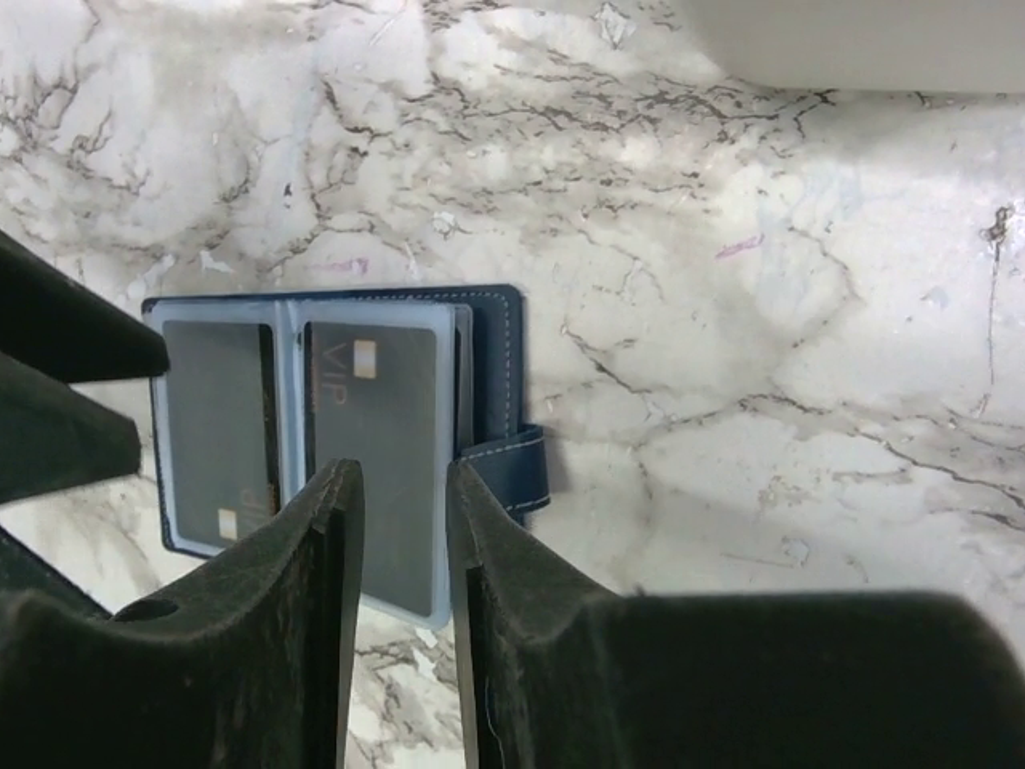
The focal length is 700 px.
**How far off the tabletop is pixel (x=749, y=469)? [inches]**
about 0 inches

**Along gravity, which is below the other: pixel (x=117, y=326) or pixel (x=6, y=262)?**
pixel (x=117, y=326)

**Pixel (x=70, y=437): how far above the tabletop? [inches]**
about 4 inches

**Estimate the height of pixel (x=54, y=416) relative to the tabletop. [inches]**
about 4 inches

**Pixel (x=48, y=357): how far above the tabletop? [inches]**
about 3 inches

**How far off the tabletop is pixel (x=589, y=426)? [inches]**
about 0 inches

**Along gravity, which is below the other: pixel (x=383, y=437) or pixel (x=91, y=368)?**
pixel (x=383, y=437)

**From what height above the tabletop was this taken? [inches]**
about 7 inches

